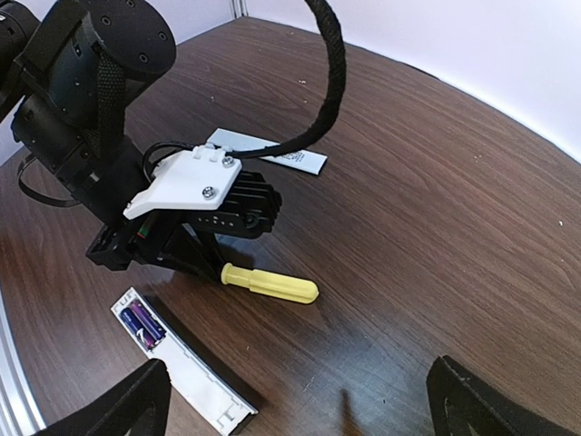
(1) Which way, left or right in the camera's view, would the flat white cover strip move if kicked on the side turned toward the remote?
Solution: right
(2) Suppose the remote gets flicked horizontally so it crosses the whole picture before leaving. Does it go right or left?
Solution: right
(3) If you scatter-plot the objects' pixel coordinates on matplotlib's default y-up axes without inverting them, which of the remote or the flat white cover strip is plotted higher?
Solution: the remote
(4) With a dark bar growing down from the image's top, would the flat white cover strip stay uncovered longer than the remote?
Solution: no
